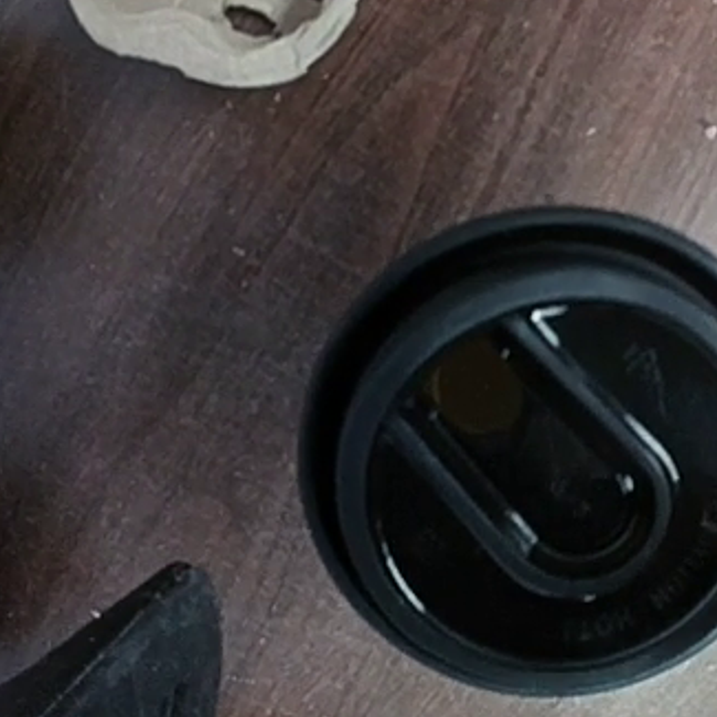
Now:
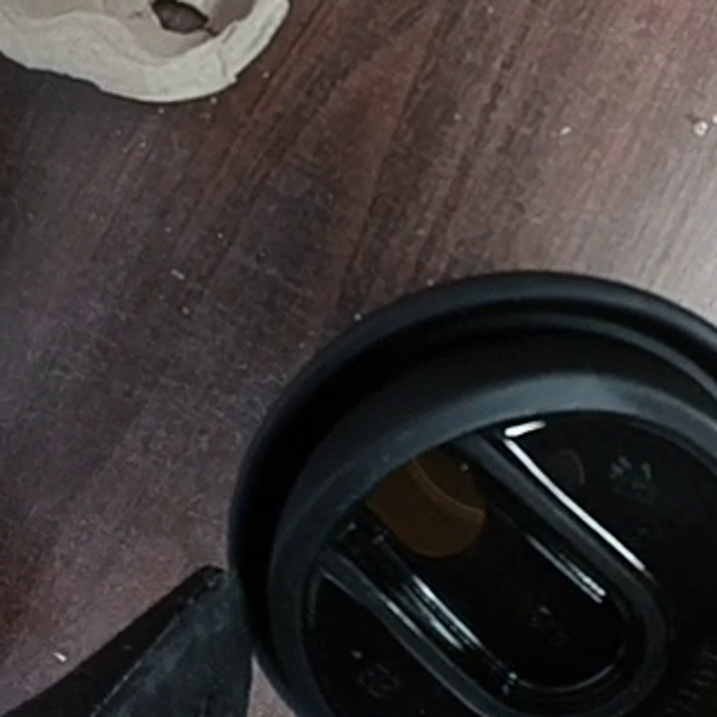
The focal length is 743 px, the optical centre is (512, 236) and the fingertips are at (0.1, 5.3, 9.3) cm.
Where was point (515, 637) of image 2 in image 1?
[544, 507]
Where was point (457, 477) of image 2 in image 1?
[499, 366]
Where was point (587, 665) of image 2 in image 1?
[606, 533]
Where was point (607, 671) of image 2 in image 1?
[623, 540]
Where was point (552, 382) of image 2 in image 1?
[575, 274]
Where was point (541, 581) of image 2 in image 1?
[567, 454]
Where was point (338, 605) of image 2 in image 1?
[397, 472]
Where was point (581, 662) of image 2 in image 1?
[600, 531]
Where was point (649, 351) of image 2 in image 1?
[659, 275]
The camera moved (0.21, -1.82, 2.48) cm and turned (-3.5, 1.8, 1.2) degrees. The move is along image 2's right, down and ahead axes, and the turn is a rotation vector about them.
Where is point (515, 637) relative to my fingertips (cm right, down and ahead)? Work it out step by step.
In image 1: (544, 507)
Lens distortion: too large to triangulate
Depth by eye ≈ 9.0 cm
Right of the camera ≈ 0.0 cm
Down from the camera ≈ 5.4 cm
Offset = (right, down, depth) - fingertips = (0.0, 5.4, 9.0) - (0.1, 5.3, 9.3) = (-0.1, 0.1, -0.3) cm
If I closed now, would that point be between the fingertips? yes
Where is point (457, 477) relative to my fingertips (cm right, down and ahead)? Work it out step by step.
In image 1: (499, 366)
Lens distortion: small
Corrected for the turn = (499, 366) rotated by (3.5, -1.8, -1.2) degrees = (478, 320)
Parallax in y = 320 - 477 = -157 px
Pixels from centre = 320 - 236 = 84 px
Depth = (focal length · move down - pixels from centre · move ahead) / parallax = (743 · (-1.82) - 84 · 2.48) / (-157) = (-1352.26 - 208.32) / (-157) = -1560.58 / (-157) = 9.9 cm
Right of the camera = (x - centre x) · depth / focal length = (457 - 512) · 9.9 / 743 = -0.7 cm
Down from the camera = (y - centre y) · depth / focal length = (477 - 236) · 9.9 / 743 = 3.2 cm
Offset = (right, down, depth) - fingertips = (-0.7, 3.2, 9.9) - (0.1, 5.3, 9.3) = (-0.8, -2.1, 0.6) cm
If I closed now, would that point be between the fingertips? maybe
